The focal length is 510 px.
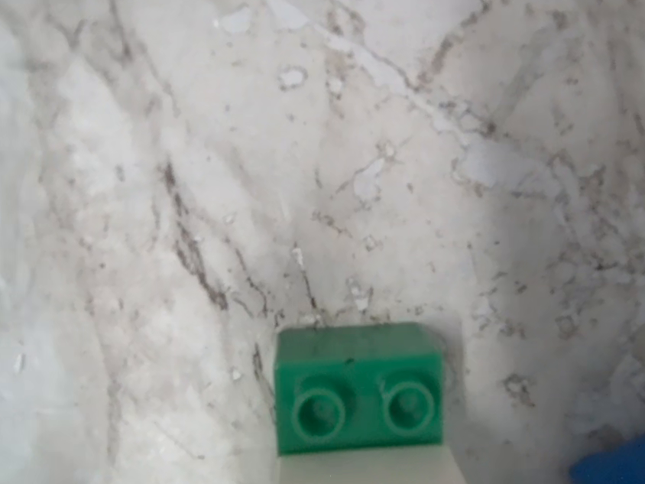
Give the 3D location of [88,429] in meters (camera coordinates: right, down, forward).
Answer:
(-0.051, 0.039, 0.114)

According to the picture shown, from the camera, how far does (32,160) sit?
10.8 cm

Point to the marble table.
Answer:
[165,87]

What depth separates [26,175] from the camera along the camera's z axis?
0.11m

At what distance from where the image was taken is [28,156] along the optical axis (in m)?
0.11

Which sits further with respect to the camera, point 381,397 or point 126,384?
point 126,384

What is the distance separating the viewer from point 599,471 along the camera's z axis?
4.29 inches

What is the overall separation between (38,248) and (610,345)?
0.419 ft

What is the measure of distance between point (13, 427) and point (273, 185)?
2.97 inches

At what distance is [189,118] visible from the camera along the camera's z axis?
10.7cm

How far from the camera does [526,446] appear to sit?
0.12 meters

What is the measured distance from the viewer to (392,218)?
0.11 meters

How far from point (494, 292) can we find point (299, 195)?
0.05m

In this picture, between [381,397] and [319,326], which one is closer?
[381,397]

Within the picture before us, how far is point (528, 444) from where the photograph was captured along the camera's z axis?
11.7cm

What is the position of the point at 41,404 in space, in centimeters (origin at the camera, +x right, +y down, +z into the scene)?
(-6.1, 3.3, 11.3)

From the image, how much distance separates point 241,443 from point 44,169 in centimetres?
6.8
